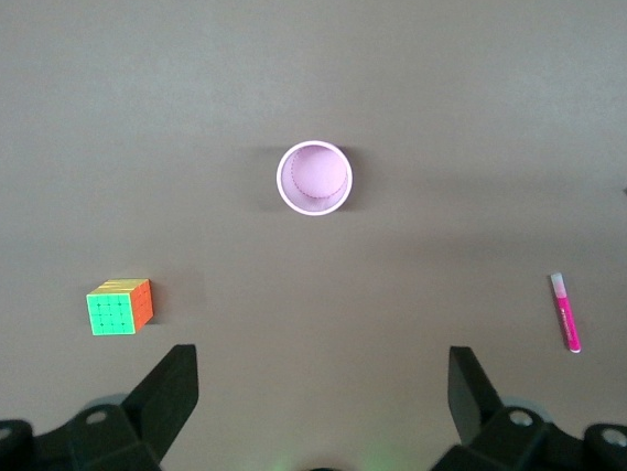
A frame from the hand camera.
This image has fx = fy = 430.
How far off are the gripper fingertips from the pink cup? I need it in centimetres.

About 44.5 cm.

